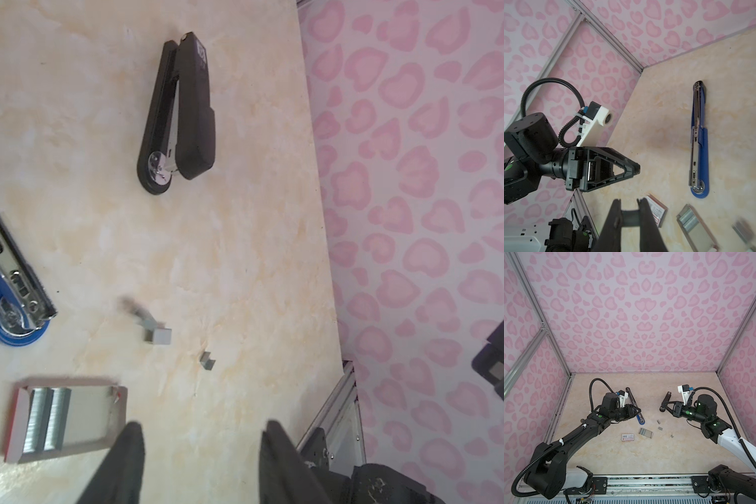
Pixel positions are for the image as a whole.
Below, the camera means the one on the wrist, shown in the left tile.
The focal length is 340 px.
Is the spot at (476, 148) at less than 800 millimeters from the camera?
Answer:
Yes.
Using depth, how far is the spot at (446, 296) from the open tray at (66, 419) in millimeters? Use a full sentence.
Answer:
The open tray at (66, 419) lies at a distance from the spot at (446, 296) of about 674 millimeters.
From where this photo was taken, how far away is the open tray at (66, 419) in millimeters? Use a full sentence.
Answer:
The camera is separated from the open tray at (66, 419) by 210 millimeters.
Estimate how far the spot at (309, 331) lies from the black stapler at (182, 113) in the physical scene. In millimeters, please. Use a full sentence.
Answer:
The 3D distance between the black stapler at (182, 113) and the spot at (309, 331) comes to 415 millimeters.
Checking: how far is the spot at (336, 14) from the spot at (476, 148) in millimeters? Use a full sentence.
Answer:
As the crow flies, the spot at (336, 14) to the spot at (476, 148) is 353 millimeters.
Is the spot at (336, 14) nearer the camera than the black stapler at (182, 113) is?
Answer:
No.
Which one is less deep in the scene, the spot at (446, 296) or the spot at (74, 407)? Use a full sentence.
Answer:
Comparing how far the spot at (446, 296) and the spot at (74, 407) are from the camera, the nearer is the spot at (74, 407).
Depth comparison between the spot at (398, 457) and the spot at (309, 331): which is farther? Use a full sentence.
Answer:
Given the spot at (398, 457) and the spot at (309, 331), the farther one from the lens is the spot at (398, 457).
